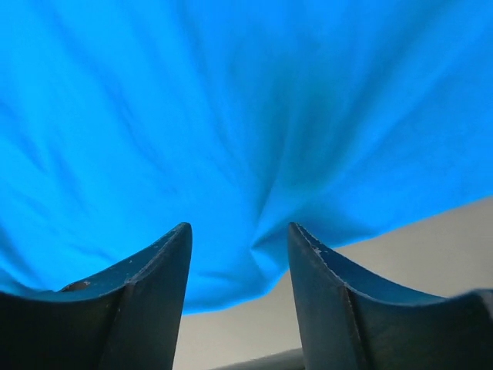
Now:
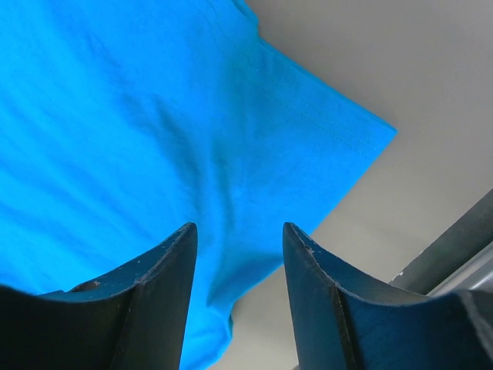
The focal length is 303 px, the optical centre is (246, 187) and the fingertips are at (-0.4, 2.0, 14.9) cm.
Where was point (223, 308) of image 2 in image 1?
[274, 254]
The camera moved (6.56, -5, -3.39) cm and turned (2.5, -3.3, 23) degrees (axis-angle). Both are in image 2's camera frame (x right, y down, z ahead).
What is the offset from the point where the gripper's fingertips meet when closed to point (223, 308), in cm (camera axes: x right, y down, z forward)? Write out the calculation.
Same point in image 1: (274, 254)
Lens distortion: small
With the camera's turn undone = (274, 254) rotated by (-2.5, 3.3, -23) degrees = (319, 248)
Disparity in x = 319 − 223 = 96 px
Pixels from centre = 319 − 246 = 73 px
Depth = (focal length × move right − pixels from centre × move ahead) / disparity = (303 × 6.56 − 73 × (-3.39)) / 96 = (1987.68 − (-247.47)) / 96 = 2235.15 / 96 = 23.3 cm
Right of the camera = (x − centre x) × depth / focal length = (223 − 246) × 23.3 / 303 = -1.8 cm
Down from the camera = (y − centre y) × depth / focal length = (308 − 187) × 23.3 / 303 = 9.3 cm
From the fingertips = (right, down, depth) − fingertips = (-1.8, 9.3, 23.3) − (-0.4, 2.0, 14.9) = (-1.4, 7.3, 8.4) cm
Between the fingers? no
